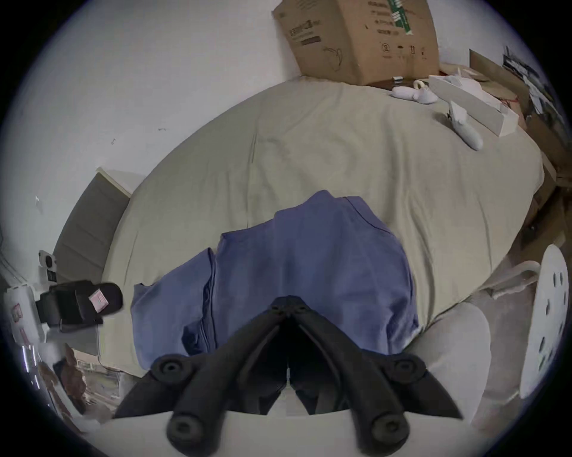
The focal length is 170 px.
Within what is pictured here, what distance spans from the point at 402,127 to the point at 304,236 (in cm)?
29.7

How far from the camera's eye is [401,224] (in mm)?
159

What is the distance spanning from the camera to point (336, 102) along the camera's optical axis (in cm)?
36.7

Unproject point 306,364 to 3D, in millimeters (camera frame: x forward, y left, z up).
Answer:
(67, -10, -69)

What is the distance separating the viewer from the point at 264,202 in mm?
255

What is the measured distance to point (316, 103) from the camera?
0.395 meters

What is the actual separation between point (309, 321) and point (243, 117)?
70.6 cm

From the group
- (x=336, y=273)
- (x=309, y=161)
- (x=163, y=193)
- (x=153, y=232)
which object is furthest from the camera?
(x=163, y=193)

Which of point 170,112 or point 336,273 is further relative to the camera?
point 170,112

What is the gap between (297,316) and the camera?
3.14 inches

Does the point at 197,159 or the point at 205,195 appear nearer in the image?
the point at 205,195

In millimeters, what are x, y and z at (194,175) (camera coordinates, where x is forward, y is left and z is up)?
(429, 265, 153)

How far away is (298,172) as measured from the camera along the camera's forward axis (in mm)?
262

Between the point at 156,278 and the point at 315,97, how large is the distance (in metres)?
0.658

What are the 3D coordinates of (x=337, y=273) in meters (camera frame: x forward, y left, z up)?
(0.131, -0.042, -0.036)

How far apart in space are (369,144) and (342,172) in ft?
0.276

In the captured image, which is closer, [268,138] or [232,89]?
[268,138]

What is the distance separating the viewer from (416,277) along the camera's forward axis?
0.420ft

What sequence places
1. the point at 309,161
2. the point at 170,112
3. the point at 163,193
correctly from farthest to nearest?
the point at 170,112
the point at 163,193
the point at 309,161

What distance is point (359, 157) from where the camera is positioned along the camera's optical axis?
0.761 feet

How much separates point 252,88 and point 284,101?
1.649ft

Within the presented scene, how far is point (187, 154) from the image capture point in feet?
1.979

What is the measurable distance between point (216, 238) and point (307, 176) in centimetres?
17.4
